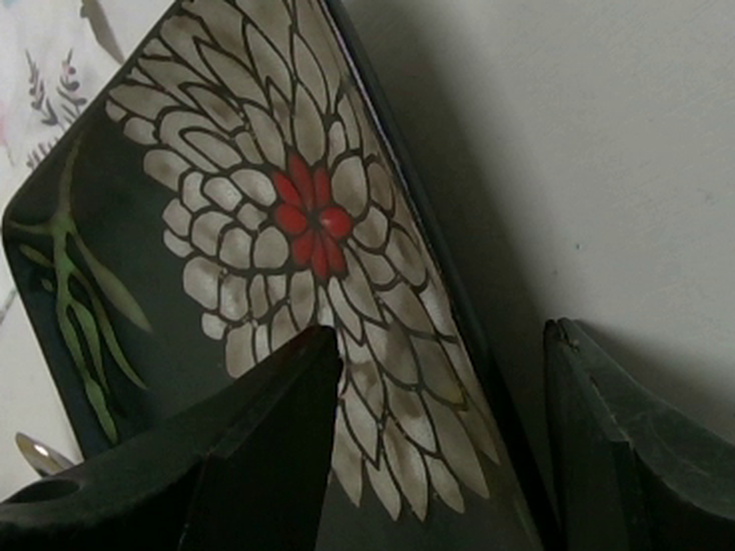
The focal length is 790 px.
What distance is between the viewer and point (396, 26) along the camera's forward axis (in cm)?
16.2

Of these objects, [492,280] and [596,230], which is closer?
[596,230]

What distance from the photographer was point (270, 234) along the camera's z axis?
190 mm

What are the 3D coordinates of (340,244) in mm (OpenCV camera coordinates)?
(-5, -7, 169)

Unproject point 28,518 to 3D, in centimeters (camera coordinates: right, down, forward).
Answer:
(-2.5, 1.8, 6.3)

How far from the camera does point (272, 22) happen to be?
0.157 m

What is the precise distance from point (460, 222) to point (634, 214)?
4.0 centimetres

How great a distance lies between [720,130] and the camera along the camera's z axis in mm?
116

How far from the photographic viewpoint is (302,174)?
0.173 metres

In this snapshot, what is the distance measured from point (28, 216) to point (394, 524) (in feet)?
0.507

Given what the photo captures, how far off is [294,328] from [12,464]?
0.318 meters

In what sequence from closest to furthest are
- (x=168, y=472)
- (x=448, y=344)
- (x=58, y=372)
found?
(x=168, y=472), (x=448, y=344), (x=58, y=372)

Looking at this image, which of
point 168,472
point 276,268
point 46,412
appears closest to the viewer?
point 168,472

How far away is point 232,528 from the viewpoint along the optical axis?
8.8 cm

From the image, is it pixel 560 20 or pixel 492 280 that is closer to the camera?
pixel 560 20

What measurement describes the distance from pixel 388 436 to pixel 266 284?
50 millimetres

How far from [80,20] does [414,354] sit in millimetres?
175

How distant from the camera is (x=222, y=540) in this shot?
8.5 centimetres

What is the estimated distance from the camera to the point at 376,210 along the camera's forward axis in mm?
154

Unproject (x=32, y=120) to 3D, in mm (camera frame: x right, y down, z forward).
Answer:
(-124, -59, 310)

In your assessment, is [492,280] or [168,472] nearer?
[168,472]

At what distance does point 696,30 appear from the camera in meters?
0.115
